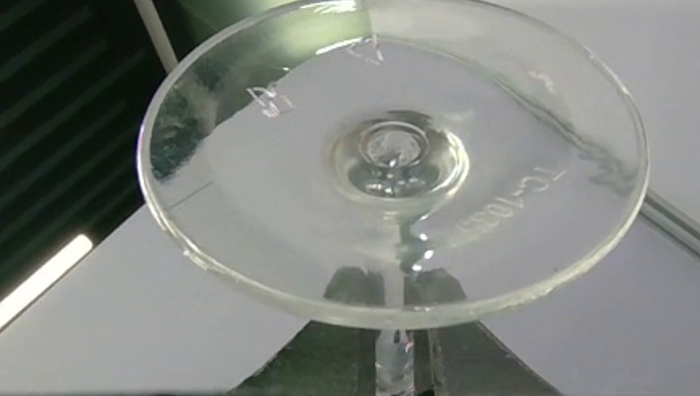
| camera proximity the point at [67, 191] vs the point at [146, 235] | The point at [146, 235] |
| the point at [29, 37] z distance from camera | 204 centimetres |
| depth offset the point at [122, 217] relative to the point at [31, 101] | 71 centimetres |
| viewer distance to the point at [59, 13] | 207 centimetres |
| estimated depth of the point at [44, 275] | 276 centimetres |
